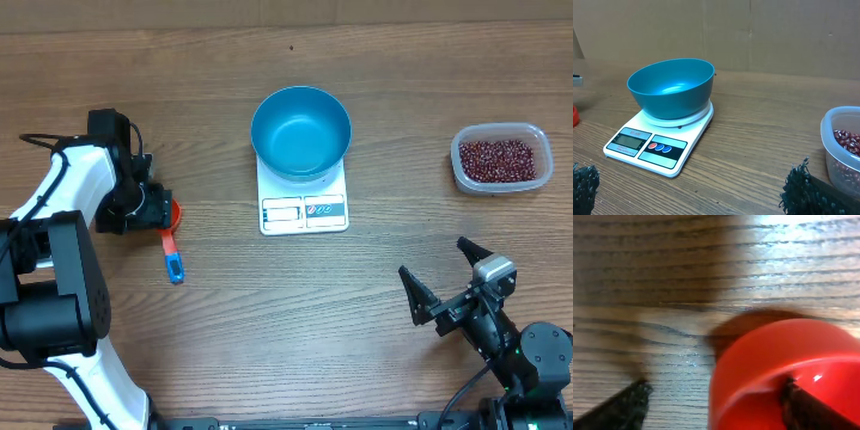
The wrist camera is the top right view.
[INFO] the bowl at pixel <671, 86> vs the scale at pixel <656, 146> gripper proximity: The scale
